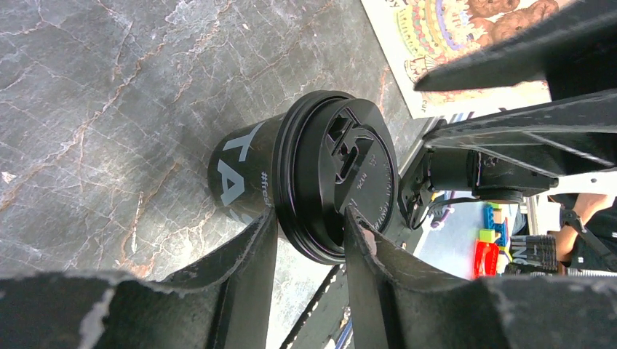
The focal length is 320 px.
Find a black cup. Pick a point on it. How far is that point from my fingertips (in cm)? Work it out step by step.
Where the fingertips would meet: at (309, 214), depth ≈ 14.9 cm
Black cup: at (307, 163), depth ≈ 13.5 cm
Forward = object depth - fingertip depth = 13.5 - 14.9 = -1.4 cm
Right of the fingertips ≈ -0.1 cm
Down from the fingertips ≈ -2.4 cm
Total distance = √(forward² + right² + down²) = √((-1.4)² + (-0.1)² + (-2.4)²) = 2.8 cm
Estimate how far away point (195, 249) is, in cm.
20.5
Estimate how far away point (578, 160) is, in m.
0.151
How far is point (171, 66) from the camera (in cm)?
19.2
